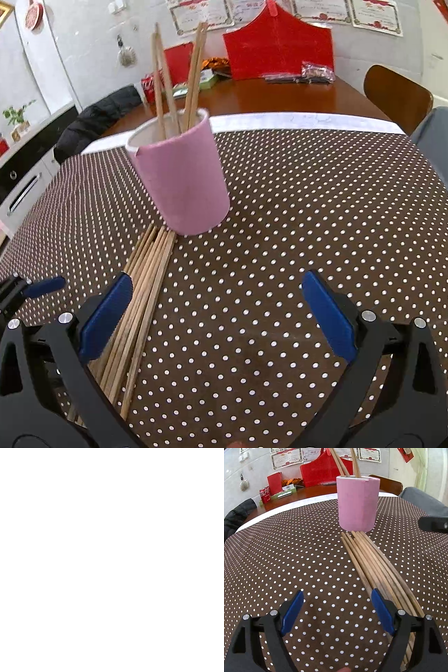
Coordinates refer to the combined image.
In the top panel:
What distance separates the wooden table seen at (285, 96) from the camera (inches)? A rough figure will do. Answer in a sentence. The depth of the wooden table seen at (285, 96) is 18 inches.
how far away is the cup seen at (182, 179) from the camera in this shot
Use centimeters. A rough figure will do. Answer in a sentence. The z-distance from the camera to the cup seen at (182, 179) is 17 centimeters.
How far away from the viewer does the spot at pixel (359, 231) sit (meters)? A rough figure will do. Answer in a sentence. The estimated depth of the spot at pixel (359, 231) from the camera is 0.19 meters.
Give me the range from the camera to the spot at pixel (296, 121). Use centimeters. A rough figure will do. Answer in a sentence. The spot at pixel (296, 121) lies at roughly 35 centimeters from the camera.
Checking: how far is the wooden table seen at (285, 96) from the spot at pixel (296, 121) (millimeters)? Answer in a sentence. distance from the wooden table seen at (285, 96) to the spot at pixel (296, 121) is roughly 184 millimeters
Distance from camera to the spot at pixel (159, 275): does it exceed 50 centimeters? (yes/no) no
